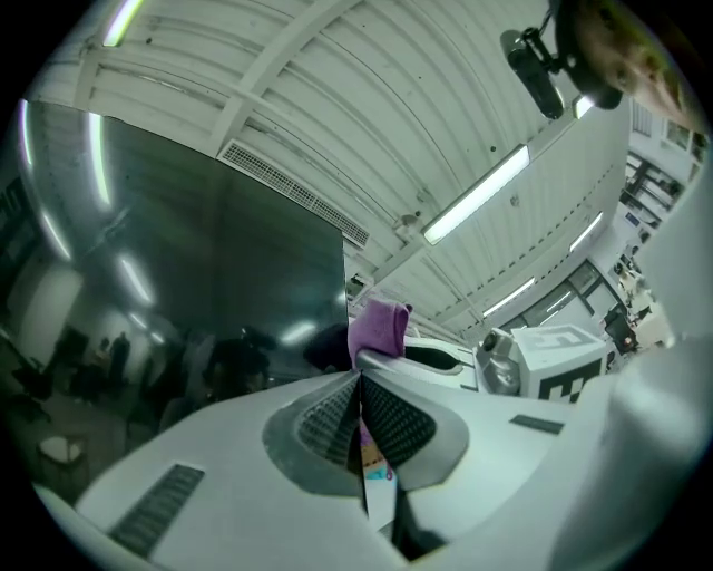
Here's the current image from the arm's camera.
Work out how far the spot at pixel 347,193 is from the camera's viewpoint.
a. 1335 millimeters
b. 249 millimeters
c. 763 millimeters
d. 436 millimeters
a. 1335 millimeters
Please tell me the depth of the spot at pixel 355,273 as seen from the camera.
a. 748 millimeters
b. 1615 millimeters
b. 1615 millimeters
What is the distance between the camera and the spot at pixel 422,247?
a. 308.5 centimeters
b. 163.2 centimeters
b. 163.2 centimeters
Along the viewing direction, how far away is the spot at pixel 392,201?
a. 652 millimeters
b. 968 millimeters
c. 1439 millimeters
c. 1439 millimeters
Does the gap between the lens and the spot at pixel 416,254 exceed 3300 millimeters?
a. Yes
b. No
b. No
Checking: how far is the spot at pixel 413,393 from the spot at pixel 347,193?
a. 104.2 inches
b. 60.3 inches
b. 60.3 inches
